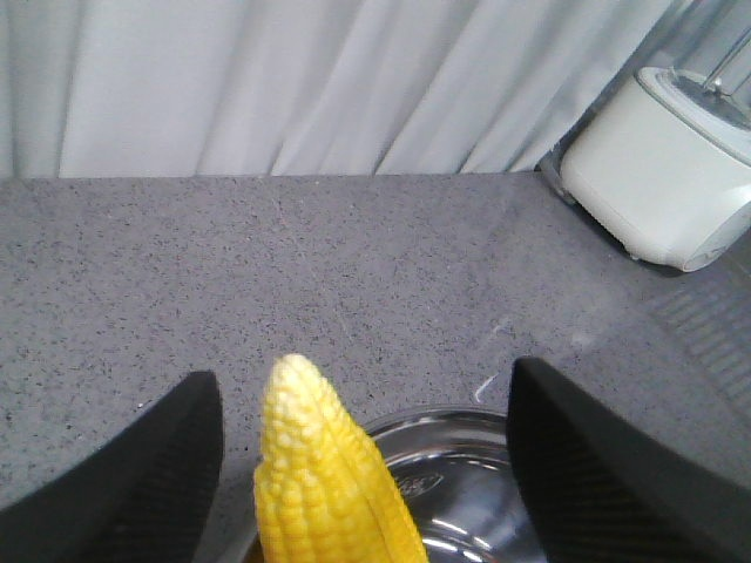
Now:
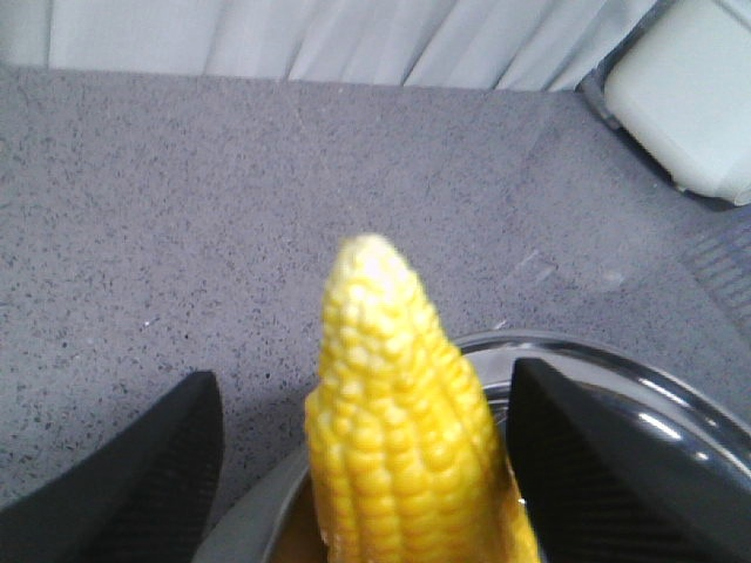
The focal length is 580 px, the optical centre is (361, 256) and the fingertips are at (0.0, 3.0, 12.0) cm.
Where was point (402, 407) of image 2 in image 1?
[314, 475]
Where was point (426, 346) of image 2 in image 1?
[332, 431]
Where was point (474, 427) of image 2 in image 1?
[369, 487]
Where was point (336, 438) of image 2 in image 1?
[271, 498]
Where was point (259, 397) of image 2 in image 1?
[239, 468]
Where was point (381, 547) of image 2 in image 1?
out of view
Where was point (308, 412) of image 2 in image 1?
[255, 480]
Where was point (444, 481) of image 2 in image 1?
[345, 526]
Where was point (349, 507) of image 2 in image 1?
[281, 547]
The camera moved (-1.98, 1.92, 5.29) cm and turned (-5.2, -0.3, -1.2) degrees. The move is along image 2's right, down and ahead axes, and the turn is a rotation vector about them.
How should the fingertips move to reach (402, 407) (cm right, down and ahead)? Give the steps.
In image 1: (314, 475)
Lens distortion: small
Without the rotation = (314, 475) rotated by (5.2, 0.3, 1.2) degrees = (314, 416)
Shift in x = 314 - 402 = -88 px
Pixels from centre = 314 - 361 = -47 px
Depth = (focal length · move right - pixels from centre · move ahead) / shift = (580 · (-1.98) - (-47) · 5.29) / (-88) = (-1148.4 - (-248.63)) / (-88) = -899.77 / (-88) = 10.2 cm
Right of the camera = (x - centre x) · depth / focal length = (402 - 361) · 10.2 / 580 = 0.7 cm
Down from the camera = (y - centre y) · depth / focal length = (407 - 256) · 10.2 / 580 = 2.7 cm
Offset = (right, down, depth) - fingertips = (0.7, 2.7, 10.2) - (0.0, 3.0, 12.0) = (0.7, -0.3, -1.8) cm
Between the fingers? maybe
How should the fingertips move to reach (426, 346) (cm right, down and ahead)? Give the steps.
In image 1: (332, 431)
Lens distortion: small
Without the rotation = (332, 431) rotated by (5.2, 0.3, 1.2) degrees = (333, 374)
Shift in x = 333 - 426 = -93 px
Pixels from centre = 333 - 361 = -28 px
Depth = (focal length · move right - pixels from centre · move ahead) / shift = (580 · (-1.98) - (-28) · 5.29) / (-93) = (-1148.4 - (-148.12)) / (-93) = -1000.28 / (-93) = 10.8 cm
Right of the camera = (x - centre x) · depth / focal length = (426 - 361) · 10.8 / 580 = 1.2 cm
Down from the camera = (y - centre y) · depth / focal length = (346 - 256) · 10.8 / 580 = 1.7 cm
Offset = (right, down, depth) - fingertips = (1.2, 1.7, 10.8) - (0.0, 3.0, 12.0) = (1.2, -1.3, -1.2) cm
Between the fingers? maybe
